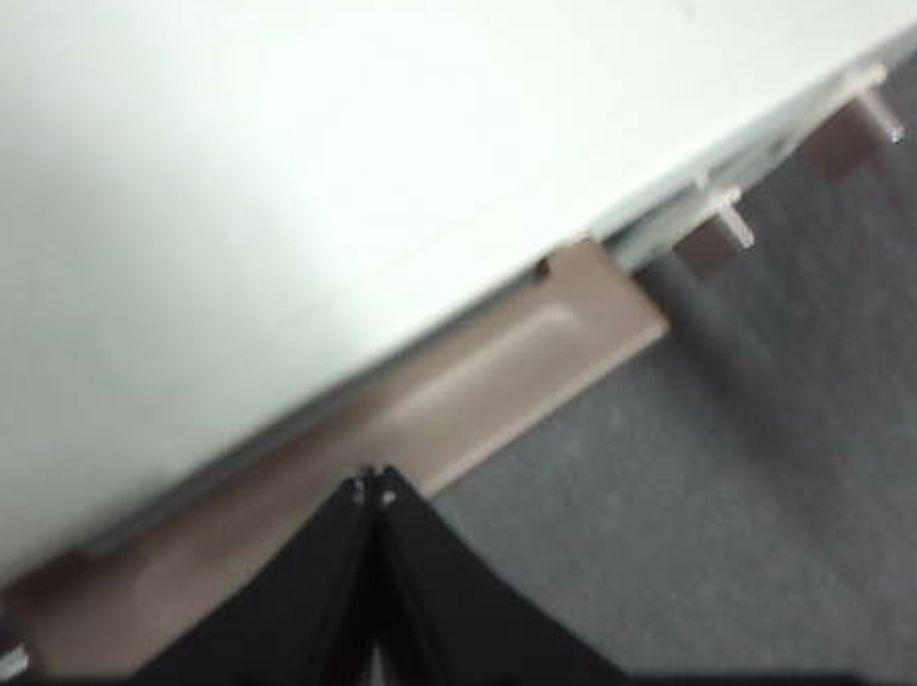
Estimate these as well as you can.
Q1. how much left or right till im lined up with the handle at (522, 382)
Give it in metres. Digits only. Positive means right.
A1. +0.028

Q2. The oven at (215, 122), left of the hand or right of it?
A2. left

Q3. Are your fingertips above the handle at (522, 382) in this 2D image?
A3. no

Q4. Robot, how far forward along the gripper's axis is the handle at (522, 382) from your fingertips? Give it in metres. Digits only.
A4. 0.063

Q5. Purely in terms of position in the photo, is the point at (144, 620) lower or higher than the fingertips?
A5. lower

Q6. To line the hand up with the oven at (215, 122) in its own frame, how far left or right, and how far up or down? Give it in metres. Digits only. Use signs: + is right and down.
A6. (-0.032, -0.042)

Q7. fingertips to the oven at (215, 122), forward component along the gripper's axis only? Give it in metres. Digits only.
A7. 0.076

